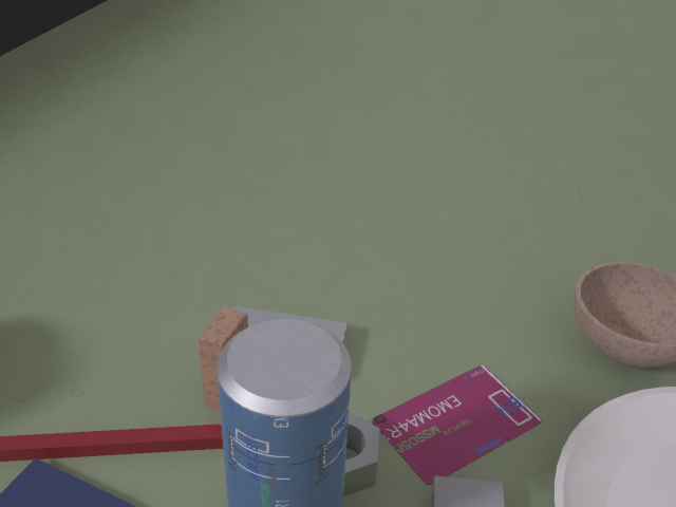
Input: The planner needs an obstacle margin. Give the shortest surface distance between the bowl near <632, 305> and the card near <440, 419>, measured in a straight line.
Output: 5.8 centimetres
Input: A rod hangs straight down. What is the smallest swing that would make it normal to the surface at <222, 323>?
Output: 0°
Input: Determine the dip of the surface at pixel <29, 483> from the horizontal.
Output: 0°
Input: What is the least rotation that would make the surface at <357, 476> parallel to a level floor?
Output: 90°
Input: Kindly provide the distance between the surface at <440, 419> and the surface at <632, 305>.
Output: 16.3 centimetres
